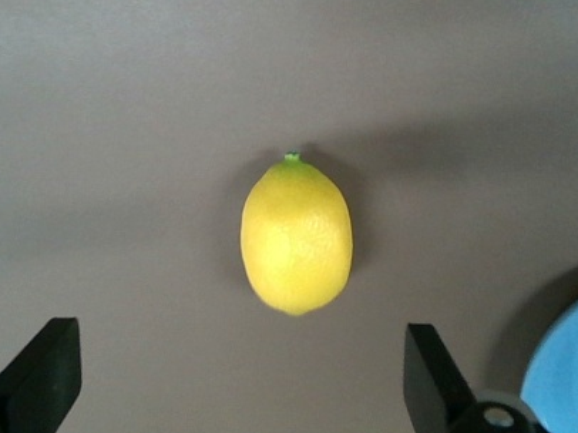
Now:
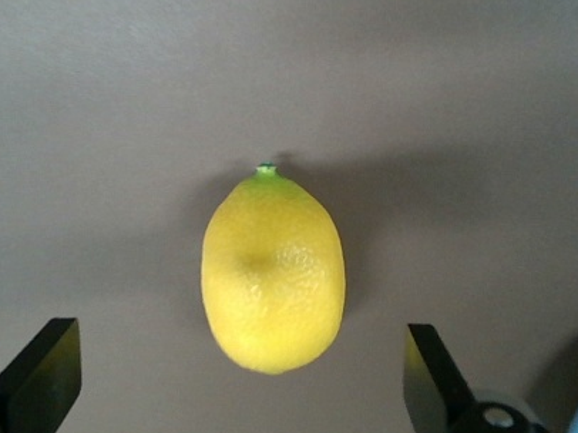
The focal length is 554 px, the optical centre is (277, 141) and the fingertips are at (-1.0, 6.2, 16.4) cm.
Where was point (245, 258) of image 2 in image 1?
[277, 223]
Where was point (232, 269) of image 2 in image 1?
[267, 231]
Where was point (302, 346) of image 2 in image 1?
[319, 291]
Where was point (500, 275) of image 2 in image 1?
[481, 235]
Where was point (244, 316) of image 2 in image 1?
[275, 268]
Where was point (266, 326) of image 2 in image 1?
[292, 275]
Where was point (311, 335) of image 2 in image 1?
[326, 282]
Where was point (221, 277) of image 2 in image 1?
[258, 237]
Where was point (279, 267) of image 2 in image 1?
[303, 229]
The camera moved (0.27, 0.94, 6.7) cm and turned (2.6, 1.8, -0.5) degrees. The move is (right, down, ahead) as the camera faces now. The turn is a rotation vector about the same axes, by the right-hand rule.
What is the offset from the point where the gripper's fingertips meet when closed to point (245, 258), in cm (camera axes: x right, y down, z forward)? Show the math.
Match in image 1: (277, 223)
Lens distortion: small, but the point shifts too little to triangulate reliably
Depth ~ 21.8 cm
Right of the camera = (x - centre x) * depth / focal length = (245 - 277) * 21.8 / 554 = -1.3 cm
Down from the camera = (y - centre y) * depth / focal length = (258 - 141) * 21.8 / 554 = 4.6 cm
From the fingertips = (right, down, depth) - fingertips = (-1.3, 4.6, 21.8) - (-1.0, 6.2, 16.4) = (-0.3, -1.6, 5.4) cm
Between the fingers? no
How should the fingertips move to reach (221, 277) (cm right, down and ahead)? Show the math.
Match in image 1: (258, 237)
Lens distortion: small
Without the rotation = (258, 237) rotated by (-2.6, -1.8, 0.5) degrees = (239, 263)
Shift in x = 239 - 221 = 18 px
Pixels from centre = 239 - 277 = -38 px
Depth = (focal length * move right - pixels from centre * move ahead) / shift = (554 * 0.27 - (-38) * 6.7) / 18 = (149.58 - (-254.6)) / 18 = 404.18 / 18 = 22.5 cm
Right of the camera = (x - centre x) * depth / focal length = (221 - 277) * 22.5 / 554 = -2.3 cm
Down from the camera = (y - centre y) * depth / focal length = (277 - 141) * 22.5 / 554 = 5.5 cm
From the fingertips = (right, down, depth) - fingertips = (-2.3, 5.5, 22.5) - (-1.0, 6.2, 16.4) = (-1.3, -0.7, 6.1) cm
Between the fingers? no
